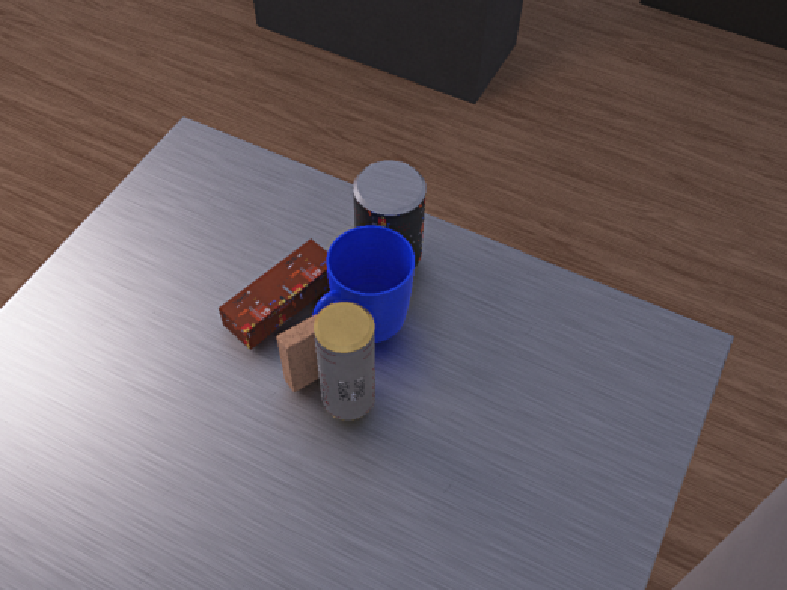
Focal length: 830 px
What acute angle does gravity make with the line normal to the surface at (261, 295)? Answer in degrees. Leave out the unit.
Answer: 0
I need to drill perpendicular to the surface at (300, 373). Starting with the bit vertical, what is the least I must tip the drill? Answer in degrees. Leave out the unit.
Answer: 90
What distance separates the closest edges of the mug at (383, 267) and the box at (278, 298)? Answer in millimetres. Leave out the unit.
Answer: 17
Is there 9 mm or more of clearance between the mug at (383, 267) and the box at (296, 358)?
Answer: no
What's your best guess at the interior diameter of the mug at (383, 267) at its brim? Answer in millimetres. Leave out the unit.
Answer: 81
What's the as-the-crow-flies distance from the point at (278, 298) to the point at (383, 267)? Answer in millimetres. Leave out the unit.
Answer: 115
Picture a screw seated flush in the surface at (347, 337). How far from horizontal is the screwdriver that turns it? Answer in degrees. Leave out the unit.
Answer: 89
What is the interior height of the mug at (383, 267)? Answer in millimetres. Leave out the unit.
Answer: 86
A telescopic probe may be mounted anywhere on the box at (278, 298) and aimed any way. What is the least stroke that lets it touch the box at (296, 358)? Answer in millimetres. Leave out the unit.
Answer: 52
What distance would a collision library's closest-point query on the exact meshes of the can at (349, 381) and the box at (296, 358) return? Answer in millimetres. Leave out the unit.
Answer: 10
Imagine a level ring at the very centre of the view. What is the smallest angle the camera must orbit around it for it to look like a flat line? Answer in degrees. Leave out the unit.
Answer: 54
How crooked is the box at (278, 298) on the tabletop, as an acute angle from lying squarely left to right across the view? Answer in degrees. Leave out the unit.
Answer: 46
